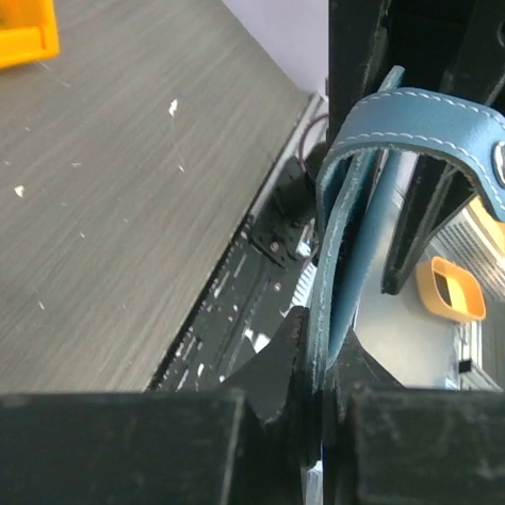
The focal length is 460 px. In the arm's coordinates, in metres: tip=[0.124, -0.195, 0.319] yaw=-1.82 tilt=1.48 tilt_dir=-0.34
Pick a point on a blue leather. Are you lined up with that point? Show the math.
Blue leather: pixel (428, 130)
Spot straight below the gripper: (17, 444)
Gap right in the image ~ -0.033 m, after correcting for the viewing angle (in raw pixels, the point is right of the landing spot)
Gap up in the image ~ 0.007 m
Image right, in the arm's axes = (cos(yaw), sin(yaw)) = (cos(-1.82), sin(-1.82)) = (-0.247, -0.969)
Image up, in the arm's axes = (-sin(yaw), cos(yaw)) = (0.969, -0.247)
Move = gap right * image right + gap up * image up = -0.033 * (-0.247, -0.969) + 0.007 * (0.969, -0.247) = (0.015, 0.030) m
Goal = tip + move = (0.124, -0.195) + (0.015, 0.030) = (0.139, -0.165) m
Distance to move = sqrt(0.015**2 + 0.030**2) = 0.034 m
Lined up (within 0.02 m)? 0.034 >= 0.02, so no
